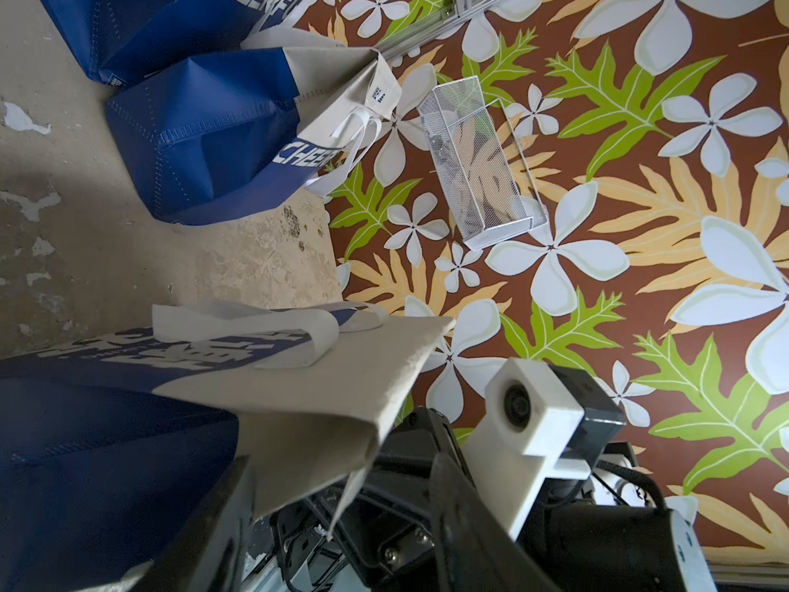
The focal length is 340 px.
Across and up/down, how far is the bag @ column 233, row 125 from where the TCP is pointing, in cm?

left 10.5 cm, then up 6.5 cm

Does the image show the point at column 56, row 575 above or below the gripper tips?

below

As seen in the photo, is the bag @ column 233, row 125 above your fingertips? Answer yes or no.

yes

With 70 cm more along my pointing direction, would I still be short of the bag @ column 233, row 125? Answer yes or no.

no

